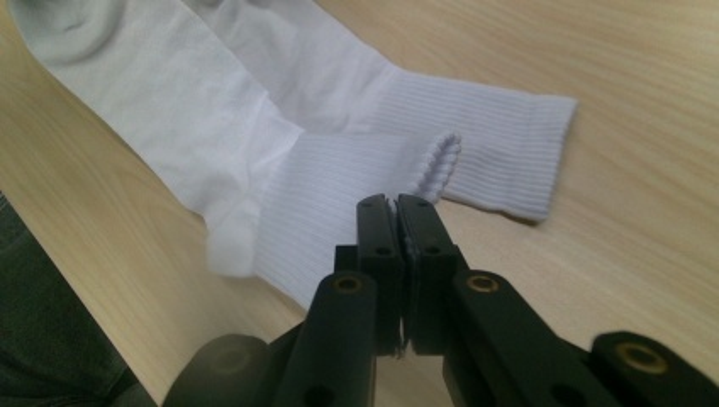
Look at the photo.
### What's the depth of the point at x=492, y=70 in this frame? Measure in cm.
about 21.7cm

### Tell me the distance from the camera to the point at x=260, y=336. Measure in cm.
about 19.9cm

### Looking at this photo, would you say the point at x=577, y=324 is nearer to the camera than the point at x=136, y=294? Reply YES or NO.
YES

